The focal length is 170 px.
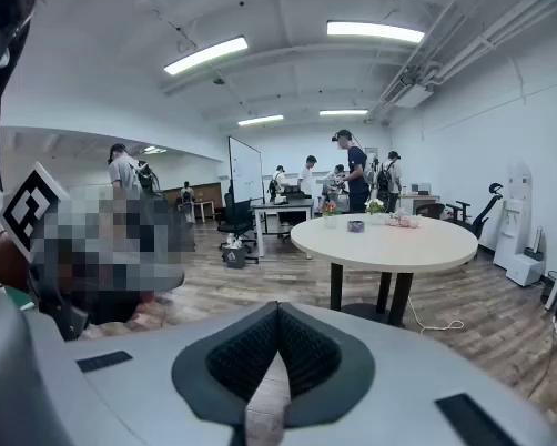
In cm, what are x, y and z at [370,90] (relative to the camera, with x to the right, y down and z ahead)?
(240.6, -345.9, 338.6)

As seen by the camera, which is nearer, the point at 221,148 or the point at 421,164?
the point at 421,164

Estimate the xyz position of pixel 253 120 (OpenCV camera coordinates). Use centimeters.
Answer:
(-66.3, -274.3, 403.8)

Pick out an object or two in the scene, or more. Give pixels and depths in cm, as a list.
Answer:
- low stub (355, 224): 82.7 cm

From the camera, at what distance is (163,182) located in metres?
5.609

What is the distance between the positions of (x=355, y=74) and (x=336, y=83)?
20.77 inches

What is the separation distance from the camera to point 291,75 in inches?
119.44

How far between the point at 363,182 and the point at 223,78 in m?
3.472

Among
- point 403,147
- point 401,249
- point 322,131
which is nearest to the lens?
point 401,249

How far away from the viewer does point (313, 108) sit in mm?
4435

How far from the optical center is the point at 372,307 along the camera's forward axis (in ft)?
4.090

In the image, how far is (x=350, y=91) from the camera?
358.1 cm

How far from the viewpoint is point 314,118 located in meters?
4.741

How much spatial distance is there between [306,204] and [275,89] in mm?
3399

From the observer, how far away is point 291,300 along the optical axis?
151.2 centimetres

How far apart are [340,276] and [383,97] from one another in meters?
4.470

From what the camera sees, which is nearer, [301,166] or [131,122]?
[131,122]

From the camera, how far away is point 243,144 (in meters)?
2.418
